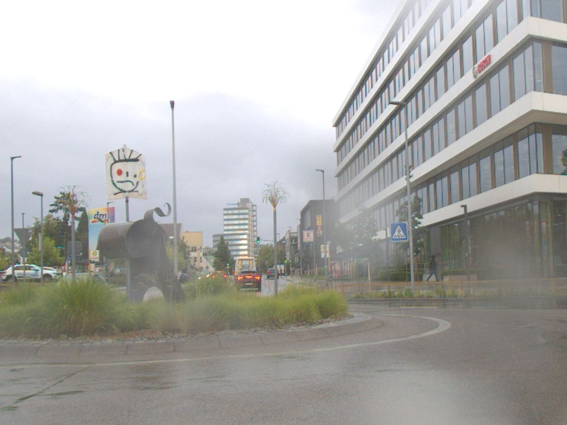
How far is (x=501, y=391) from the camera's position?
26.3 ft

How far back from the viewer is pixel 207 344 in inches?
533

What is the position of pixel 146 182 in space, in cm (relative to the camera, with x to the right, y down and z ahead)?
(-318, -67, 1875)

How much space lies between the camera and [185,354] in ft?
41.9

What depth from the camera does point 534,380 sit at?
8747 millimetres

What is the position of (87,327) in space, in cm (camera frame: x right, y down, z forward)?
(-365, 206, 1510)

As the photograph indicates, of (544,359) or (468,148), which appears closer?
(544,359)

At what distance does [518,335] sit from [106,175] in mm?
9883

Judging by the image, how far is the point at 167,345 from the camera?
13.5 meters

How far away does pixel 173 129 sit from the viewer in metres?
34.7

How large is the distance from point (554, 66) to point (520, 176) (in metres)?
8.01

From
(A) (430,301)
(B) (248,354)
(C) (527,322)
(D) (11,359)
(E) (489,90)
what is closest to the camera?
(B) (248,354)

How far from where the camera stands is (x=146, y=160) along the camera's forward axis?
61.9ft

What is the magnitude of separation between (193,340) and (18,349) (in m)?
2.91

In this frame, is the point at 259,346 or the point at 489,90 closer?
the point at 259,346

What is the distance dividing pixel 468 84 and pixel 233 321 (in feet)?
151

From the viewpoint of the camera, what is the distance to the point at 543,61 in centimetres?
4599

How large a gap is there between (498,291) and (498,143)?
26.4 m

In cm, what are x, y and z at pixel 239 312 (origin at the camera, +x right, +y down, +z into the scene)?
(-82, 181, 1512)

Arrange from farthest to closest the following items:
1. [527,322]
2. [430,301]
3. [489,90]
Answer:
1. [489,90]
2. [430,301]
3. [527,322]

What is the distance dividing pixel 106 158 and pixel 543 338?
10634 millimetres

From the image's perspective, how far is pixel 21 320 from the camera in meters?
15.0
